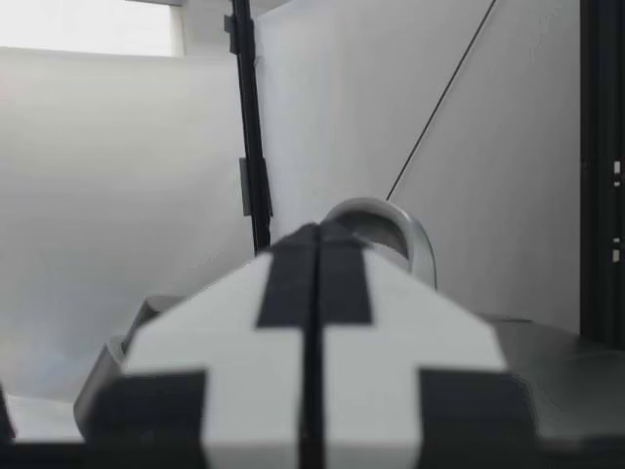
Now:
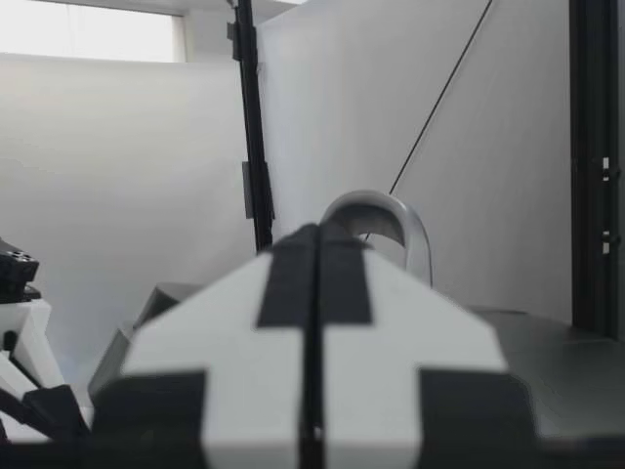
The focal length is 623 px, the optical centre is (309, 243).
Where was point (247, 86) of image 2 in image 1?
[244, 80]
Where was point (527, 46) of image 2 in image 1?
[534, 43]
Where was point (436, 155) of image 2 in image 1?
[438, 155]
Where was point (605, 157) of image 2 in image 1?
[617, 161]
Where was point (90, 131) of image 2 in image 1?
[84, 126]
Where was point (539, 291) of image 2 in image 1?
[545, 297]
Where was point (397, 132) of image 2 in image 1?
[398, 130]
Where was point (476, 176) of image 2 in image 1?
[479, 177]
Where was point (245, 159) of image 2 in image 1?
[242, 155]
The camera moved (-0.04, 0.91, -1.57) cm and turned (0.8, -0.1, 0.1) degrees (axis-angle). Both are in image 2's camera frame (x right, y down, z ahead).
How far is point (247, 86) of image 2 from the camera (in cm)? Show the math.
Same point in image 1: (244, 80)
Lens distortion: small
Corrected for the turn = (244, 80) rotated by (-0.8, 0.1, -0.1) degrees = (245, 89)
Shift in y = 89 - 86 = 3 px, too small to triangulate
Estimated depth ≈ 87.7 cm
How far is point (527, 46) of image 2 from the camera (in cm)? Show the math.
Same point in image 1: (534, 43)
Lens distortion: small
Corrected for the turn = (534, 43) rotated by (-0.8, 0.1, -0.1) degrees = (534, 52)
Shift in x = 534 - 527 = 7 px, too small to triangulate
Estimated depth ≈ 44.6 cm
